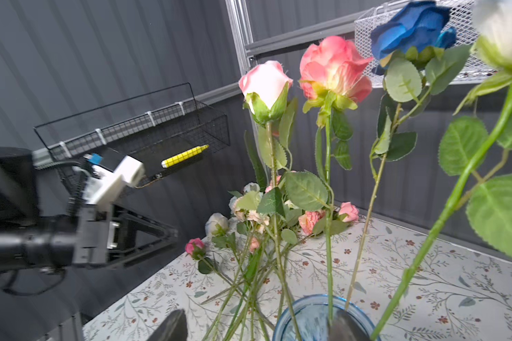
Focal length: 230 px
**Question:** Which has less clearance from the photo's top edge, the pink rose at pixel (332, 66) or the vase at pixel (311, 306)?
**Answer:** the pink rose

**Question:** Compared with the pink rose at pixel (332, 66), does the vase at pixel (311, 306) have more room between it and the photo's bottom edge?
**Answer:** no

